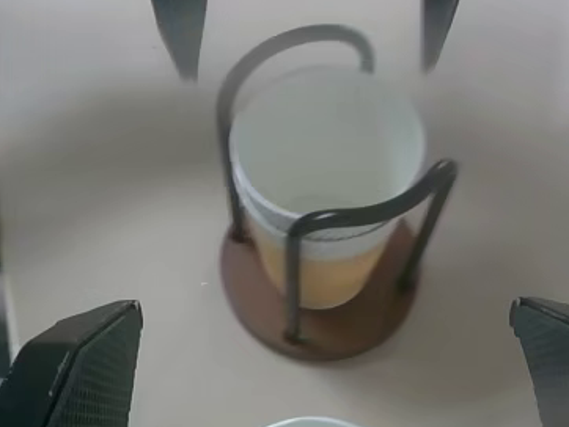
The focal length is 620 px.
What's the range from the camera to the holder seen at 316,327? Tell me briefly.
The holder seen at 316,327 sits 310 mm from the camera.

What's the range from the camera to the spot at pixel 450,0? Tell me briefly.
The spot at pixel 450,0 sits 180 mm from the camera.

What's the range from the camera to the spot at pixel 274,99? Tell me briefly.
The spot at pixel 274,99 sits 255 mm from the camera.

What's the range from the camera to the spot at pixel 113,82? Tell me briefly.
The spot at pixel 113,82 sits 394 mm from the camera.

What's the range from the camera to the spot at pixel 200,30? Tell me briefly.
The spot at pixel 200,30 sits 207 mm from the camera.

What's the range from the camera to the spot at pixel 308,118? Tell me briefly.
The spot at pixel 308,118 sits 261 mm from the camera.

